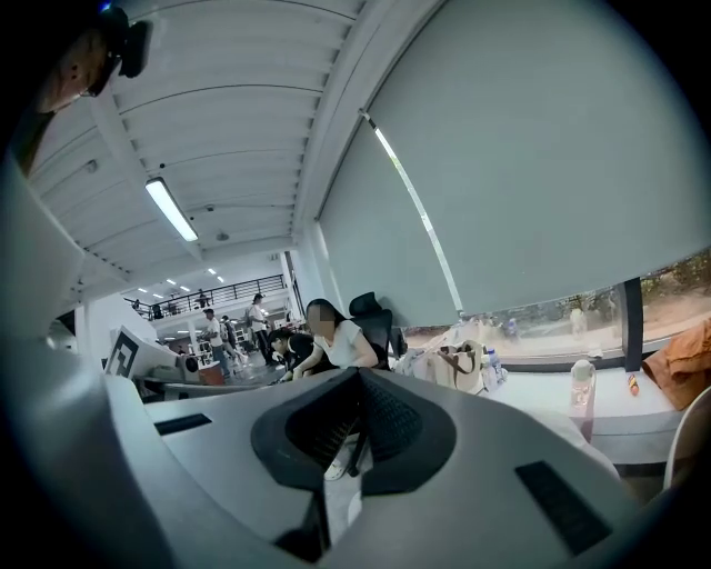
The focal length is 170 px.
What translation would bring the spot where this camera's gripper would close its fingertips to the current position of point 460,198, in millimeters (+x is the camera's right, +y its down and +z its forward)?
(534, -500, 619)

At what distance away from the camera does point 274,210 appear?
2468 mm

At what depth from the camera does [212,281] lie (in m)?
3.76

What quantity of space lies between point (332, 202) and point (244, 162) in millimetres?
1174

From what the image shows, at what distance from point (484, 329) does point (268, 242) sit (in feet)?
12.10

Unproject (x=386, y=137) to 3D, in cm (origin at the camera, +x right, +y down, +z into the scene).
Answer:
(21.2, -111.7, 101.2)

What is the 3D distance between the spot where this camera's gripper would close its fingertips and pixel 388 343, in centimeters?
119.5

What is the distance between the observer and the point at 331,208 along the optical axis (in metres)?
2.09

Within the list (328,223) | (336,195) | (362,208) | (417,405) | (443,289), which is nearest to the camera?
(417,405)

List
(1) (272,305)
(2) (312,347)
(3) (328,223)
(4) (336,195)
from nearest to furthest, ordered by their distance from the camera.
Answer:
(2) (312,347) < (4) (336,195) < (3) (328,223) < (1) (272,305)

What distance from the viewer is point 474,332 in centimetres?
110.5

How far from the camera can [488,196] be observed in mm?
603

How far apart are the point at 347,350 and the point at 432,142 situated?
1.34 m

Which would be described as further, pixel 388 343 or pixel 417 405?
pixel 388 343

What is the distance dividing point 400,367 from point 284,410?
1.21 m

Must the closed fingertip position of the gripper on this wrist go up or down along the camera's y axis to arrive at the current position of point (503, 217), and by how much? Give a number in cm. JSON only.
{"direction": "up", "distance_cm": 35.3}

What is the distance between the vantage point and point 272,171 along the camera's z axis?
174.8 centimetres

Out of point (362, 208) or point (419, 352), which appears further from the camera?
point (362, 208)

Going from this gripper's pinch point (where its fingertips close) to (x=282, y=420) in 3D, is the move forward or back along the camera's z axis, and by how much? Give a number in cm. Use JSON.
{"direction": "back", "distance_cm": 5.6}

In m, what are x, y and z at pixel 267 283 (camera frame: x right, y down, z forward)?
(-2.535, -0.036, 4.346)

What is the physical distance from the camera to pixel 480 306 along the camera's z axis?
75.6cm

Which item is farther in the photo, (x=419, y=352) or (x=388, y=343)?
(x=388, y=343)

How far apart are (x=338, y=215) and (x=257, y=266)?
3.50 meters

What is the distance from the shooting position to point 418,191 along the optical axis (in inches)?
37.03

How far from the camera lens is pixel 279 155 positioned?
5.111ft

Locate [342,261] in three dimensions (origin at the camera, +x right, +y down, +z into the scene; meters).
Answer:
(-0.193, -0.299, 2.102)

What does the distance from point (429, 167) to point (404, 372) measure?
1.30 metres
